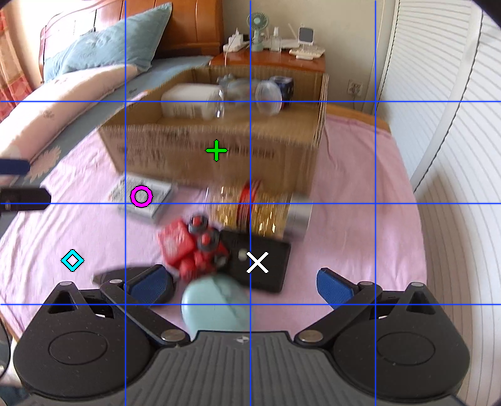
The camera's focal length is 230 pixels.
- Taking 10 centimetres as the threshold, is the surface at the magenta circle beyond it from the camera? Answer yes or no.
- Yes.
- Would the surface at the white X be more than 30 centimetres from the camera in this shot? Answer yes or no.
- No.
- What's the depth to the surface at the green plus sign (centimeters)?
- Looks like 20.8 centimetres.
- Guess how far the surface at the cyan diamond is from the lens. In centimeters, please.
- Close to 20.9 centimetres.
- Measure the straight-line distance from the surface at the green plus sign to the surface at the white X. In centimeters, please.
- They're about 10.7 centimetres apart.
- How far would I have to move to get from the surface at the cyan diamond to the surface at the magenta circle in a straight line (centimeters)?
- They're about 11.3 centimetres apart.
